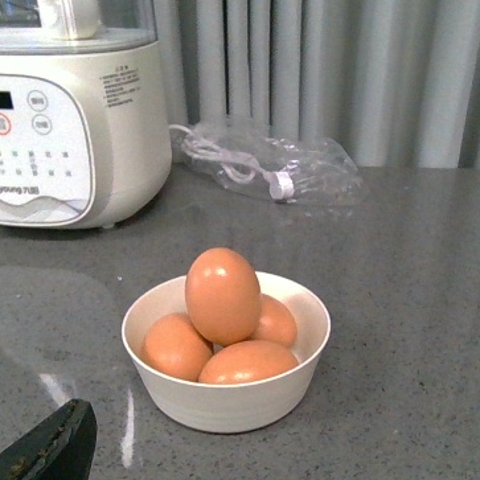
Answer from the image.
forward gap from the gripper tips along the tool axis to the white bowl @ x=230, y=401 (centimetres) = 12.6
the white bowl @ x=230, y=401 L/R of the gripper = left
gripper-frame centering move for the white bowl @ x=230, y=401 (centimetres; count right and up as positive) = [-2.1, -10.8]
